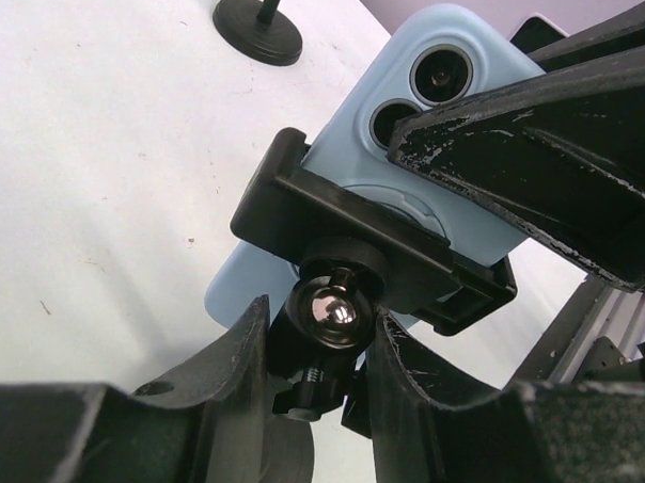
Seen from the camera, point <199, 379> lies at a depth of 0.081 m.
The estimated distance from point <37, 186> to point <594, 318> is 0.597 m.
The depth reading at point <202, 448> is 0.065 m.
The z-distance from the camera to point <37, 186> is 0.289 m.
